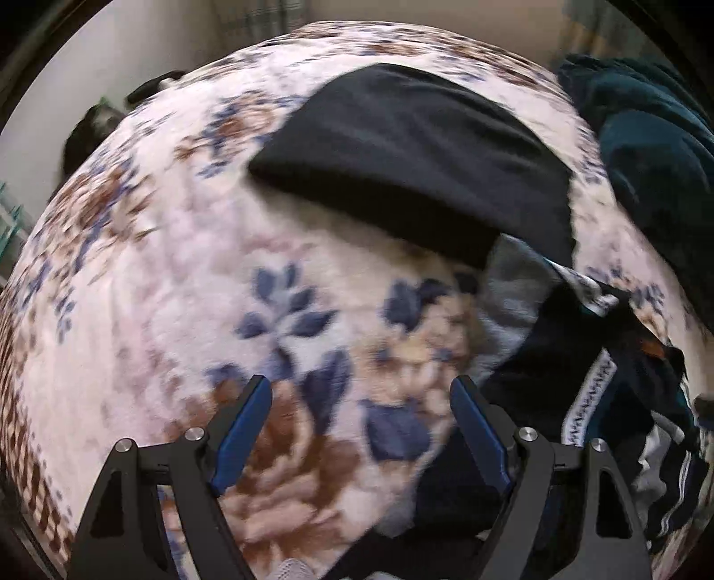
How far away does the surface at column 334, row 128 sit from the point where this was shot? Roughly is fine. roughly 9 in
What is the depth value of the surface at column 170, row 222? Roughly is fine. roughly 8 in
The surface at column 348, row 528 is how far from the camera? Roughly is fine. roughly 5 in
What's the distance to the surface at column 478, row 320 from the camera position? Roughly is fine. roughly 7 in
please estimate depth for the surface at column 160, row 306
Roughly is fine. roughly 7 in
If I'm looking through this camera, how far away is the surface at column 219, row 312? Roughly is fine. roughly 7 in
